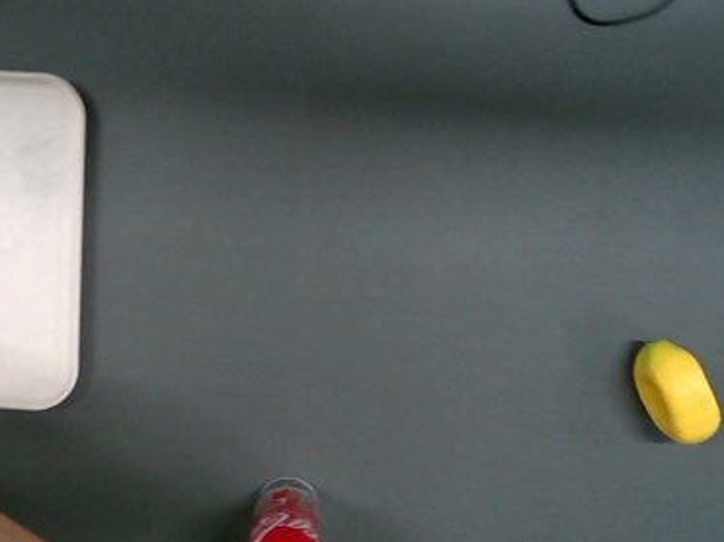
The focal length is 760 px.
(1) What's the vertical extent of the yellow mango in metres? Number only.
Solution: 0.054
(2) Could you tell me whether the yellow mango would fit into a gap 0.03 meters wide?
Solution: No
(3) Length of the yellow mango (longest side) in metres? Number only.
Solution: 0.084
